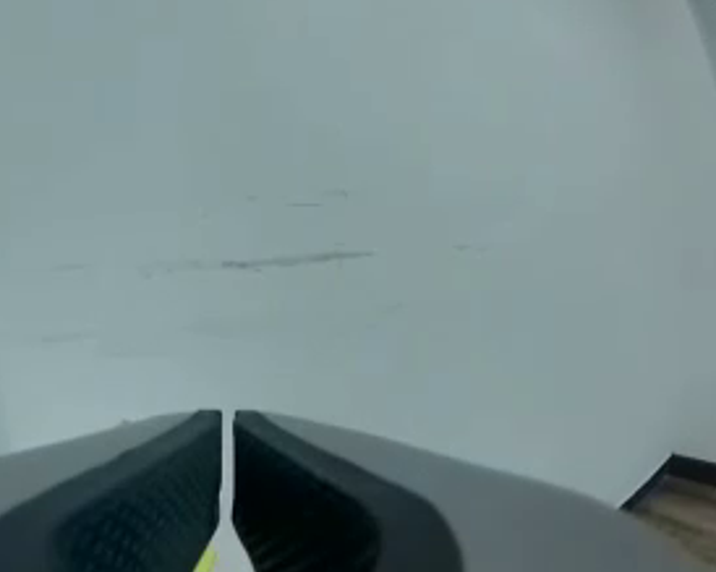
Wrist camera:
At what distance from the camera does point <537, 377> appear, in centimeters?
104.9 cm, roughly.
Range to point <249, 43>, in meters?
Roughly 0.625 m from the viewpoint.
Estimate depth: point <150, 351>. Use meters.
Its depth is about 0.568 m.
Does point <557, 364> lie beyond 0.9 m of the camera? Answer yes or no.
yes
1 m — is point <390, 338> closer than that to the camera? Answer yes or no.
yes
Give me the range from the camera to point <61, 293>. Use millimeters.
The depth is 490 mm.
